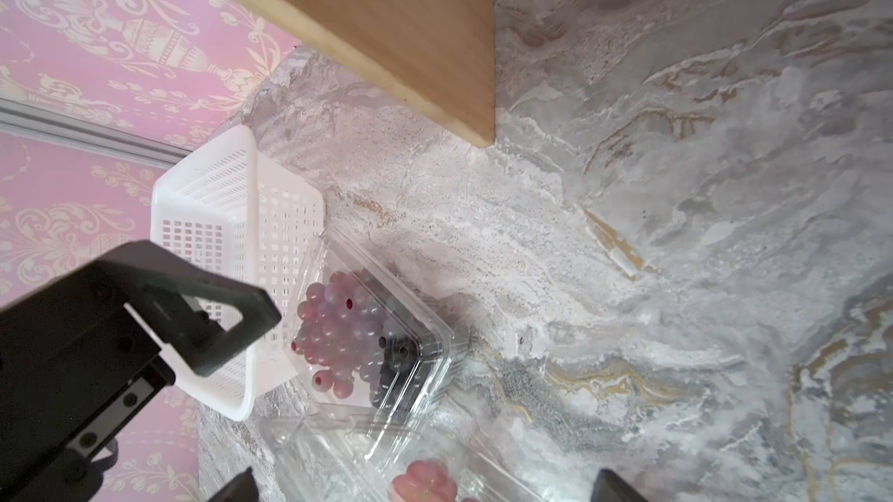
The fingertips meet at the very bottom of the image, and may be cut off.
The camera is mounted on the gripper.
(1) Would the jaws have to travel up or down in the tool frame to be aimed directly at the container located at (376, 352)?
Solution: down
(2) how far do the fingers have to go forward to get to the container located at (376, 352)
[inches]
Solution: 6.1 inches
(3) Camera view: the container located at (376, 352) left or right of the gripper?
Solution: left
